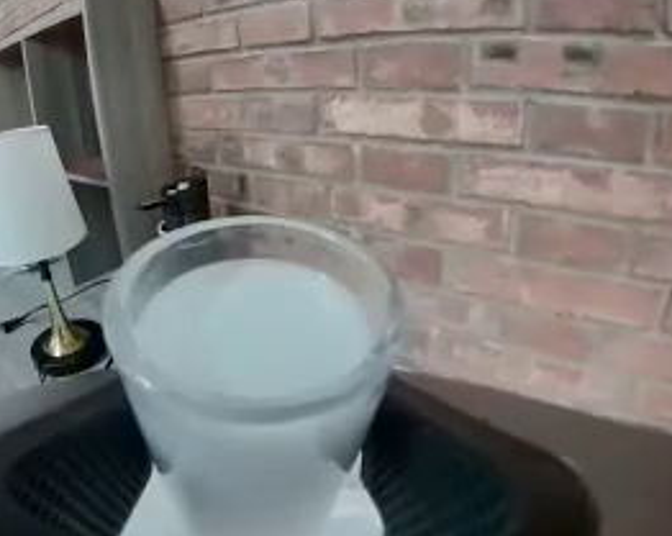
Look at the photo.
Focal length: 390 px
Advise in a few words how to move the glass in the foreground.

Grip gently and keep it upright.

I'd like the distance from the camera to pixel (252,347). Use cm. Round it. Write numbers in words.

Eight centimetres

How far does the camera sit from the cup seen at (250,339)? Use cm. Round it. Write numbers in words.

Eight centimetres

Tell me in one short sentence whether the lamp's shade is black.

No, the lamp's shade is white.

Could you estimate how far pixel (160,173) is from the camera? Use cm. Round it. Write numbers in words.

Sixty centimetres

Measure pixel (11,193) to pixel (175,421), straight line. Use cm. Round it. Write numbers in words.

Fifty-two centimetres

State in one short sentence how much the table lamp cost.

I can't tell the lamp's price from the photo.

